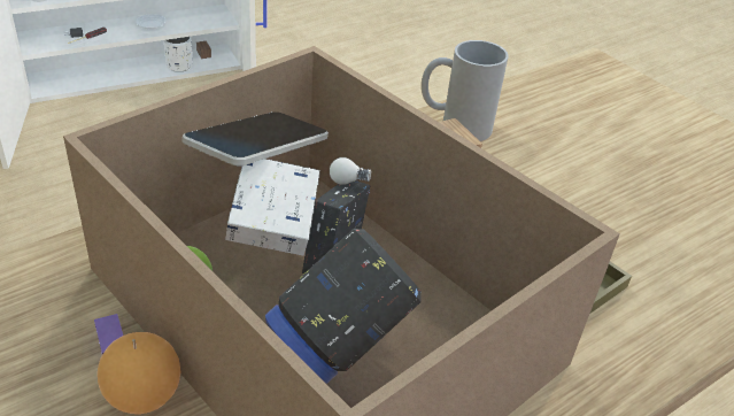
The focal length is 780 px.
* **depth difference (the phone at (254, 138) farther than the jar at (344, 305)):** 16 cm
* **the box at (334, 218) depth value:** 72 cm
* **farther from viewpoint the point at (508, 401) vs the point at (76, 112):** The point at (76, 112)
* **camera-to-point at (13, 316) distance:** 75 cm
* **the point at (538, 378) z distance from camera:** 71 cm
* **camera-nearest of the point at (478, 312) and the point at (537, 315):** The point at (537, 315)
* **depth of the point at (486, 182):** 74 cm
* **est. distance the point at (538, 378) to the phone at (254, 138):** 35 cm
